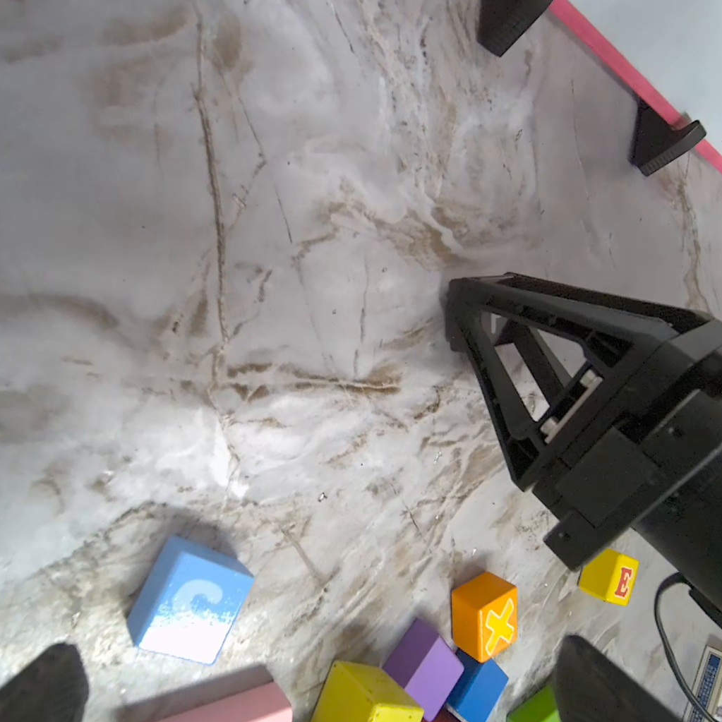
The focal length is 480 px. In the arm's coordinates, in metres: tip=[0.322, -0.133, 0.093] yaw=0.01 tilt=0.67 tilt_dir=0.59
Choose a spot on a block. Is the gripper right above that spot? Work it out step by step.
Block: at (187, 609)
Spot straight below the gripper: (185, 522)
Gap right in the picture ~ -0.004 m
Gap up in the picture ~ -0.022 m
Picture right, in the arm's axes = (cos(yaw), sin(yaw)) = (cos(0.01), sin(0.01)) = (1.000, 0.010)
Picture up, in the arm's axes = (-sin(yaw), cos(yaw)) = (-0.010, 1.000)
Move = gap right * picture right + gap up * picture up = -0.004 * (1.000, 0.010) + (-0.022) * (-0.010, 1.000) = (-0.004, -0.022) m
Target = tip + move = (0.322, -0.133) + (-0.004, -0.022) = (0.318, -0.155) m
Length of the move = sqrt((-0.004)**2 + (-0.022)**2) = 0.022 m
Lined up (within 0.02 m)? 0.022 >= 0.02, so no
